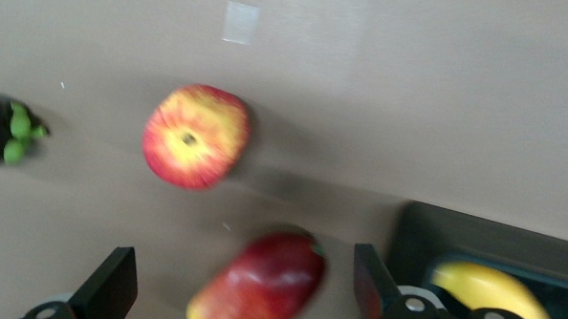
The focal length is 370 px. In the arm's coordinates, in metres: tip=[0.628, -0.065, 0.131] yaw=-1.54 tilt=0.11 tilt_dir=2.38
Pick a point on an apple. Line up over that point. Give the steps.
Apple: at (198, 129)
Where the gripper would land: (271, 161)
Gap right in the picture ≈ -0.041 m
Gap up in the picture ≈ 0.040 m
Picture right, in the arm's axes = (cos(yaw), sin(yaw)) = (cos(-1.54), sin(-1.54)) = (0.031, -1.000)
Picture up, in the arm's axes = (-sin(yaw), cos(yaw)) = (1.000, 0.031)
Move = gap right * picture right + gap up * picture up = -0.041 * (0.031, -1.000) + 0.040 * (1.000, 0.031) = (0.039, 0.042) m
Goal = tip + move = (0.628, -0.065) + (0.039, 0.042) = (0.667, -0.023) m
Distance to move = sqrt(0.039^2 + 0.042^2) = 0.057 m
Lined up before moving (within 0.02 m)? 0.057 >= 0.02, so no
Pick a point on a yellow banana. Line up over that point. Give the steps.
Yellow banana: at (476, 286)
Where the gripper would land: (271, 161)
Gap right in the picture ≈ 0.153 m
Gap up in the picture ≈ -0.087 m
Picture right, in the arm's axes = (cos(yaw), sin(yaw)) = (cos(-1.54), sin(-1.54)) = (0.031, -1.000)
Picture up, in the arm's axes = (-sin(yaw), cos(yaw)) = (1.000, 0.031)
Move = gap right * picture right + gap up * picture up = 0.153 * (0.031, -1.000) + (-0.087) * (1.000, 0.031) = (-0.082, -0.156) m
Goal = tip + move = (0.628, -0.065) + (-0.082, -0.156) = (0.546, -0.221) m
Distance to move = sqrt((-0.082)^2 + (-0.156)^2) = 0.176 m
Lined up before moving (within 0.02 m)? 0.176 >= 0.02, so no
